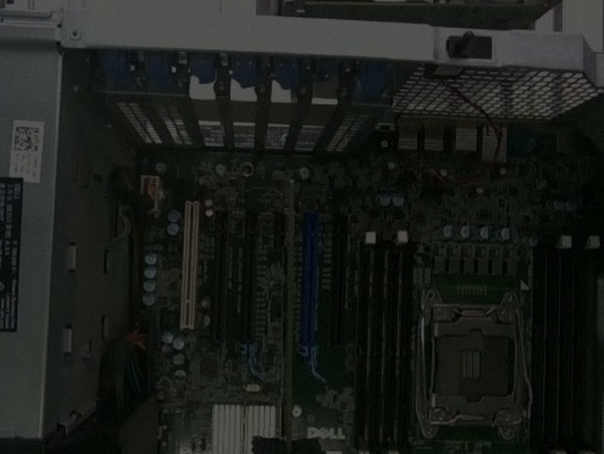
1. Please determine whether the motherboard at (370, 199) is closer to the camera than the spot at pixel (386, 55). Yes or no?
no
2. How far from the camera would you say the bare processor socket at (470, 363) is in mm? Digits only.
369
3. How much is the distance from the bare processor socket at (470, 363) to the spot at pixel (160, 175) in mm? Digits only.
252
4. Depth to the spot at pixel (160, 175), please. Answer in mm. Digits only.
363
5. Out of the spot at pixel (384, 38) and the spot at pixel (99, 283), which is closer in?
spot at pixel (384, 38)
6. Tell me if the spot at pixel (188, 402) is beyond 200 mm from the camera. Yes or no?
yes
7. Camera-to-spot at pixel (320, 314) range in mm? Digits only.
364
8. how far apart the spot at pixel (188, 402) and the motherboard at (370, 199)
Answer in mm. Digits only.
189
